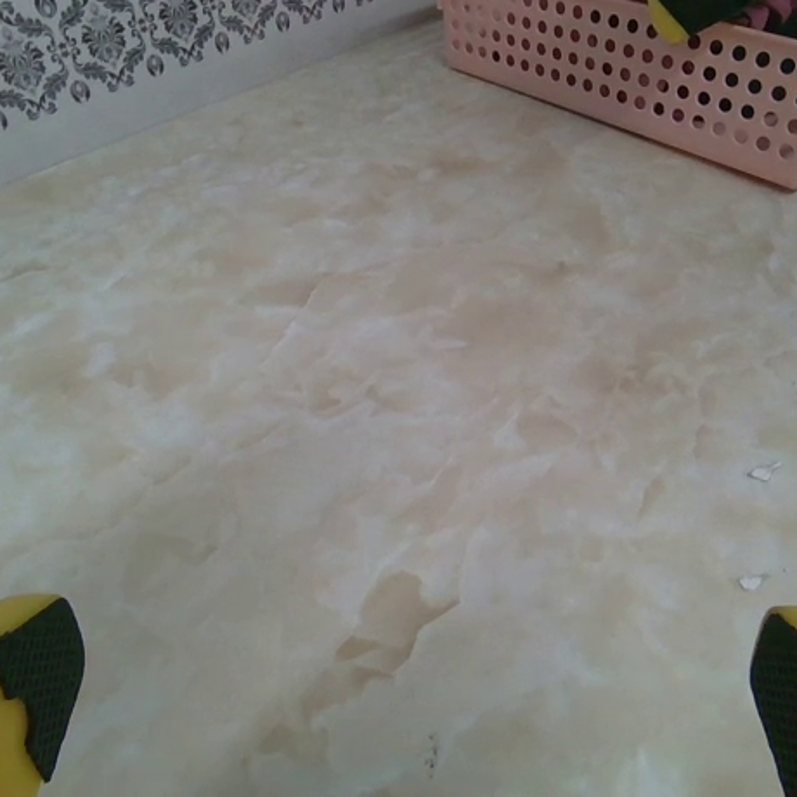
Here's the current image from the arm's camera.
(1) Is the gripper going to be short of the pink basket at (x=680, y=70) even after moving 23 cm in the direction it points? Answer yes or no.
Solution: Yes.
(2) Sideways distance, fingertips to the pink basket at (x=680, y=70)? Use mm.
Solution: 166 mm right.
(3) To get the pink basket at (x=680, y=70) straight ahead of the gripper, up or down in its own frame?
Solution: Up.
